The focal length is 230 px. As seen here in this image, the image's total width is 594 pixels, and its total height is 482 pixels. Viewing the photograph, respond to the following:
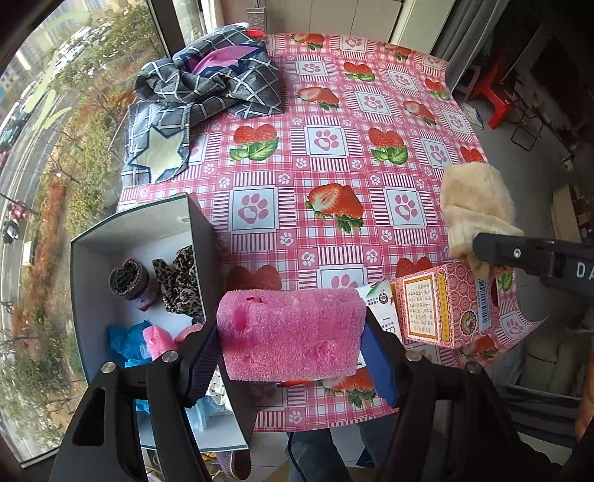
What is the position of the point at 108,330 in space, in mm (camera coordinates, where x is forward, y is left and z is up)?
(237, 266, -113)

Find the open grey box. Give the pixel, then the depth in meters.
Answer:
[130,230], 0.257 meters

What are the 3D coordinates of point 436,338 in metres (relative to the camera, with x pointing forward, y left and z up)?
(0.176, -0.139, -0.082)

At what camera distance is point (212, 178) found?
33.6cm

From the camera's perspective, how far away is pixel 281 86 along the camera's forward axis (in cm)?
38.9

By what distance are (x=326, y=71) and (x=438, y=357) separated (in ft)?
2.07

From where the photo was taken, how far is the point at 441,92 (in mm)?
416

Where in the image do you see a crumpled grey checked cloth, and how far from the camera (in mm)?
(208, 96), 333 mm

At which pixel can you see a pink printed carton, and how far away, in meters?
(441, 304), 0.169 meters

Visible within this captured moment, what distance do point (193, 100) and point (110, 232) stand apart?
0.27 m

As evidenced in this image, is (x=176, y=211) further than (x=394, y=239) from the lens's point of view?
No

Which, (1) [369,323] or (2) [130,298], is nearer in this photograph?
(1) [369,323]

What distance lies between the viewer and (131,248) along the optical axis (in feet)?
0.98

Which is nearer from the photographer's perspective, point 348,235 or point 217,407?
point 217,407

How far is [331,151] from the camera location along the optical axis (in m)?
0.35

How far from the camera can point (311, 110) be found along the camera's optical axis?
0.38 metres

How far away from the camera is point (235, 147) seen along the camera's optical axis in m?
0.35

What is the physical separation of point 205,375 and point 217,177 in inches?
12.63

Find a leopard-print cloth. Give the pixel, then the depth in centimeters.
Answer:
(180,281), 27.4 centimeters

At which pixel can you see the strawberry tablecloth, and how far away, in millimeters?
[334,148], 354 millimeters

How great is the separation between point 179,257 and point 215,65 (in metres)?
0.36

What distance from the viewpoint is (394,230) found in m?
0.33

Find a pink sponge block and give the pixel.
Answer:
(293, 333)
